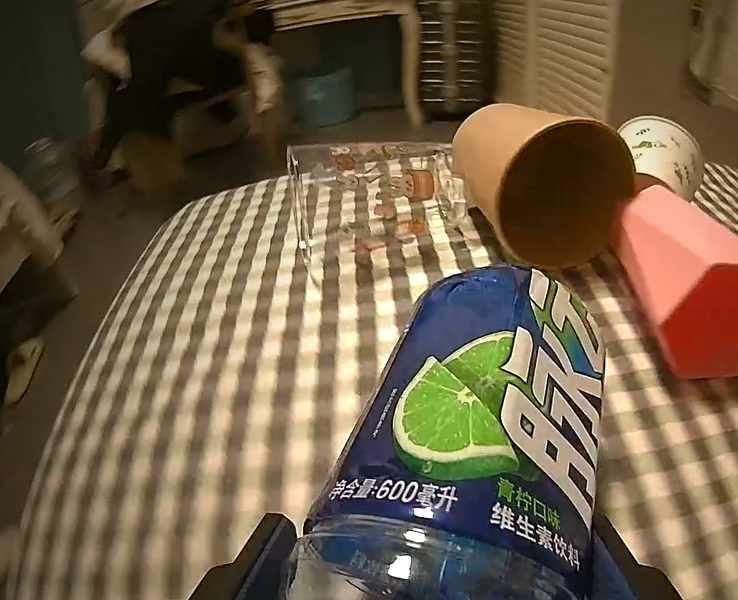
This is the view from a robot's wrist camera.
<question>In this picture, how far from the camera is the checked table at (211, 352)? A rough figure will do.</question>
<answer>0.2 m</answer>
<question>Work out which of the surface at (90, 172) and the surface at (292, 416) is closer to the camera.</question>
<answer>the surface at (292, 416)</answer>
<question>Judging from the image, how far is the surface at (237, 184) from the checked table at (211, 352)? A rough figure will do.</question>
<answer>1.7 m</answer>
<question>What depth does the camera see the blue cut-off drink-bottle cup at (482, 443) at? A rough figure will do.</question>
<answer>0.1 m</answer>
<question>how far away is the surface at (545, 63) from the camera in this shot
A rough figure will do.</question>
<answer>1.5 m</answer>
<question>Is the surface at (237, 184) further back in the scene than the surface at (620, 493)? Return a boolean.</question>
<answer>true</answer>
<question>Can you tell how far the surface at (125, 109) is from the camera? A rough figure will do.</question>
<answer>1.3 m</answer>
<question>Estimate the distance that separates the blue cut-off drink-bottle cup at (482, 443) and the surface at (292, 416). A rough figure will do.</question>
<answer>0.1 m</answer>
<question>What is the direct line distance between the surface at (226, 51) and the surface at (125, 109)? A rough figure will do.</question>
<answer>0.4 m</answer>
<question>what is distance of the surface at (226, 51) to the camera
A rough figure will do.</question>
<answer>1.4 m</answer>
